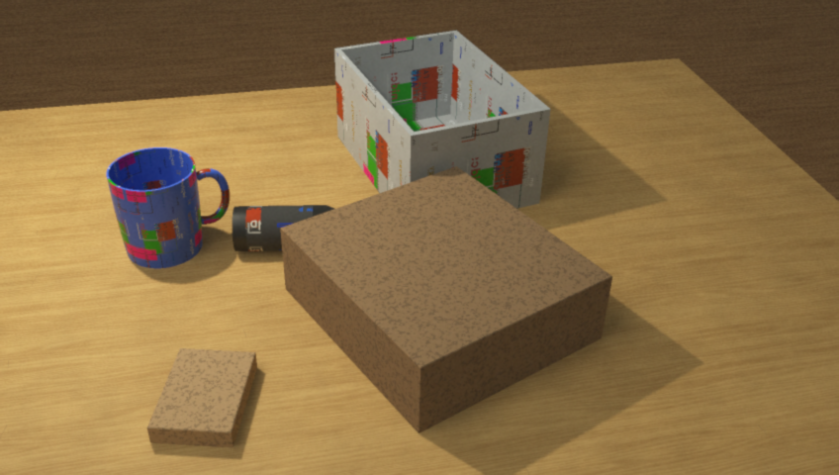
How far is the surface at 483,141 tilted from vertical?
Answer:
0°
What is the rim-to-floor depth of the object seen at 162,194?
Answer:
96 millimetres
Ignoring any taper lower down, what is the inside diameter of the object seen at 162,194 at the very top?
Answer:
87 millimetres
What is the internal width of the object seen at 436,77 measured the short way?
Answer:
162 millimetres
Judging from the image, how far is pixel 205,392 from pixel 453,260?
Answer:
261 millimetres
